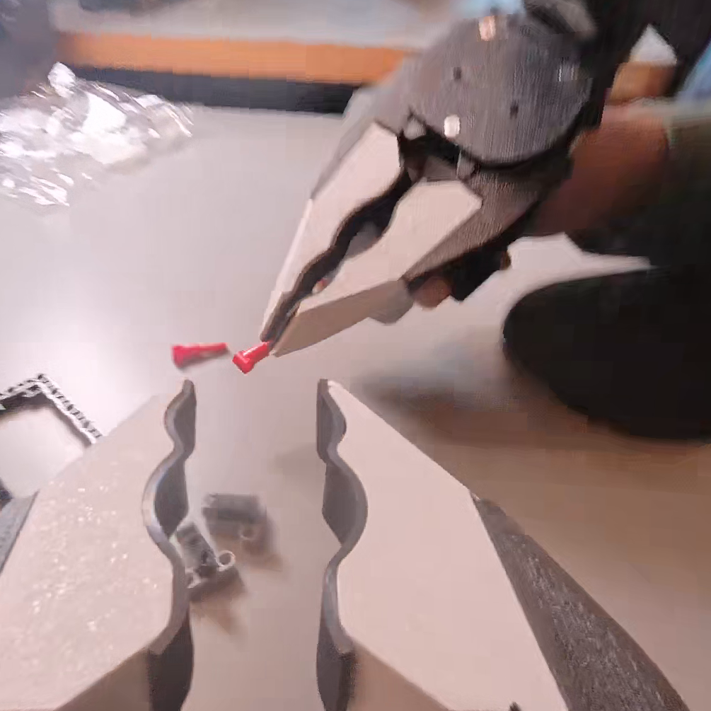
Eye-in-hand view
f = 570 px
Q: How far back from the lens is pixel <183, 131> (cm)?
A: Looks like 57.4 cm.
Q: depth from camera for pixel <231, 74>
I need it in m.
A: Its depth is about 0.662 m.
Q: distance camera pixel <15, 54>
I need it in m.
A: 0.568 m or so.
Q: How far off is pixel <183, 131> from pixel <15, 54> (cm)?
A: About 18.8 cm.
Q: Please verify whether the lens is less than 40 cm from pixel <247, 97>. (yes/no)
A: No
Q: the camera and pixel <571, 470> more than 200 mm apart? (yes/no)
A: Yes
